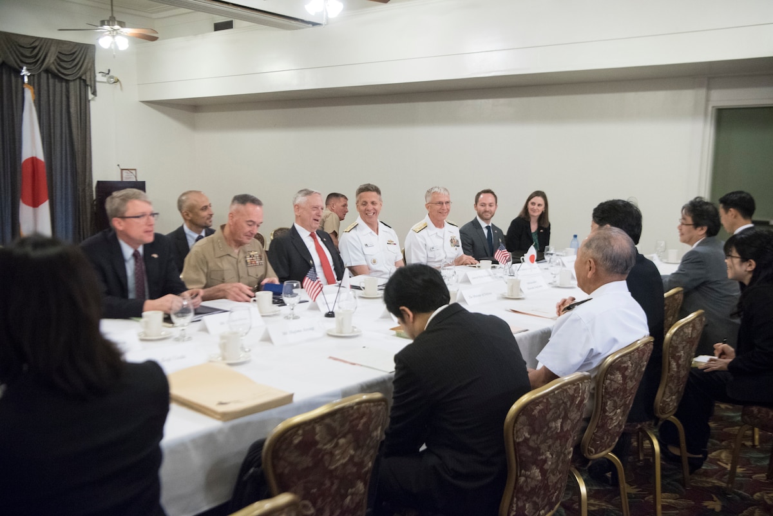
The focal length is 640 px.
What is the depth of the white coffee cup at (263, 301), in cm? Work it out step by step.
Endpoints: (261, 290), (268, 315)
Real size ≈ 13.0 cm
Size in the image = √((268 − 261)² + (315 − 290)²) = 26 px
Distance from the camera = focal length × real size / size in the image = 640 × 13.0 / 26 = 320.0 cm
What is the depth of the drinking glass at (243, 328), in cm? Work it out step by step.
Endpoints: (246, 306), (246, 352)
Real size ≈ 18.8 cm
Size in the image = 352 − 306 = 46 px
Distance from the camera = focal length × real size / size in the image = 640 × 18.8 / 46 = 261.6 cm
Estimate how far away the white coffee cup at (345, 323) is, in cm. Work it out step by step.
Endpoints: (344, 308), (344, 334)
Real size ≈ 11.6 cm
Size in the image = 334 − 308 = 26 px
Distance from the camera = focal length × real size / size in the image = 640 × 11.6 / 26 = 285.5 cm
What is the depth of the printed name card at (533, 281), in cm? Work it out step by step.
Endpoints: (521, 288), (547, 282)
Real size ≈ 17.6 cm
Size in the image = √((547 − 521)² + (288 − 282)²) = 27 px
Distance from the camera = focal length × real size / size in the image = 640 × 17.6 / 27 = 417.2 cm
